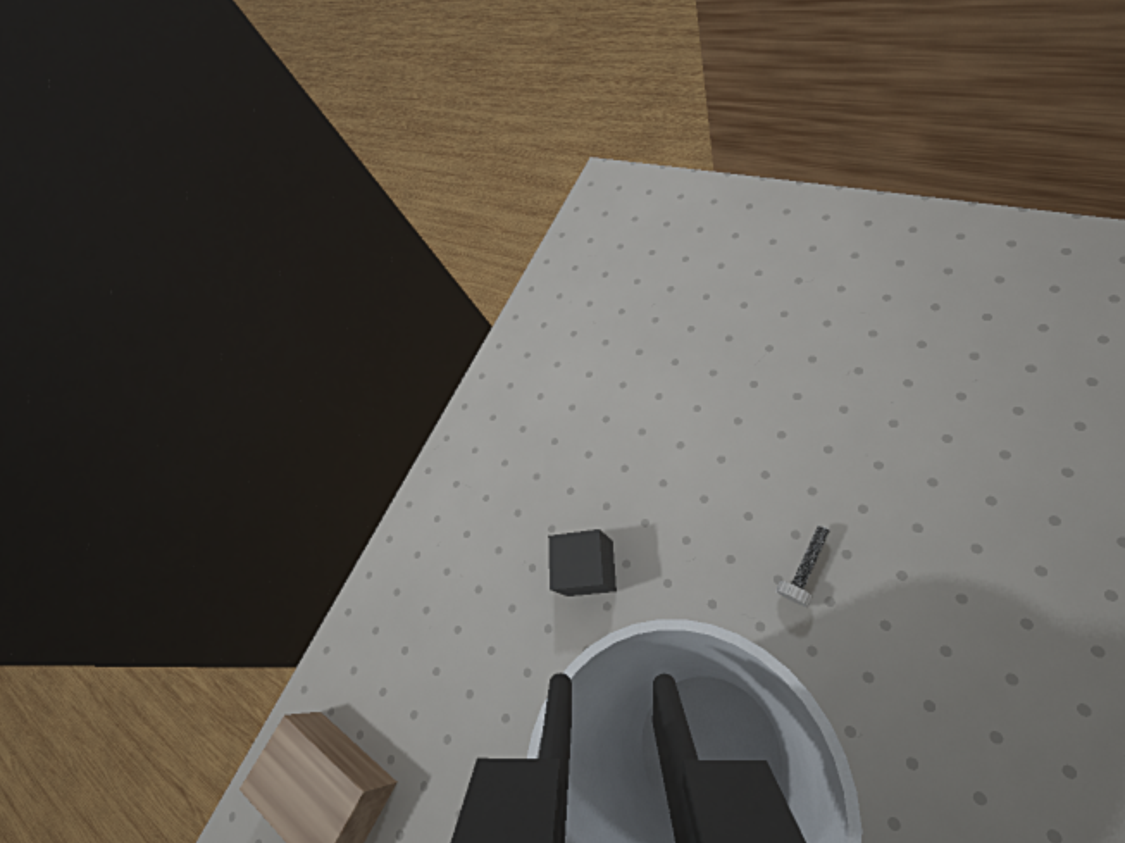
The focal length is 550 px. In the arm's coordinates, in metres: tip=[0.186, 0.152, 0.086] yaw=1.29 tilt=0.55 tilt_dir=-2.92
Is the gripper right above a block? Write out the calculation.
Block: pixel (581, 562)
Where the gripper would land: (669, 691)
Error right in the picture ≈ -0.034 m
Error up in the picture ≈ 0.053 m
Picture right, in the arm's axes = (cos(yaw), sin(yaw)) = (cos(1.29), sin(1.29)) = (0.277, 0.961)
Picture up, in the arm's axes = (-sin(yaw), cos(yaw)) = (-0.961, 0.277)
Move = error right × picture right + error up × picture up = -0.034 × (0.277, 0.961) + 0.053 × (-0.961, 0.277) = (-0.060, -0.018) m
Target = tip + move = (0.186, 0.152) + (-0.060, -0.018) = (0.126, 0.134) m
Distance to move = √((-0.060)² + (-0.018)²) = 0.063 m
Lined up (within 0.02 m)? 0.063 ≥ 0.02, so no
